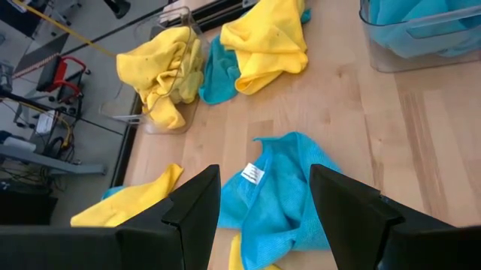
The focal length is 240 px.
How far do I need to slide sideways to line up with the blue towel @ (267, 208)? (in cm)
Best guess: 2.2 centimetres right.
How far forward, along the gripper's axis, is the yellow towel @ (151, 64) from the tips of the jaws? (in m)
Estimated 0.383 metres.
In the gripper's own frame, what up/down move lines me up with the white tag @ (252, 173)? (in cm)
Move the gripper 10.0 centimetres down.
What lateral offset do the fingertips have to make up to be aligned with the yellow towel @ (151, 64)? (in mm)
Just about 184 millimetres left.
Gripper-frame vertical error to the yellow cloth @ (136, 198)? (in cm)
It's 19.3 centimetres down.
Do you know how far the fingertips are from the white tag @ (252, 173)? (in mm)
About 215 millimetres straight-line.
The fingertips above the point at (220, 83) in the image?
No.
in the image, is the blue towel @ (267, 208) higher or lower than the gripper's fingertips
In the image, the blue towel @ (267, 208) appears lower than the gripper's fingertips.
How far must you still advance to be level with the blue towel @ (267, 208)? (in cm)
16.5 centimetres ahead.
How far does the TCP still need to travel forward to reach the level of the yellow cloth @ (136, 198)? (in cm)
26.9 centimetres forward.
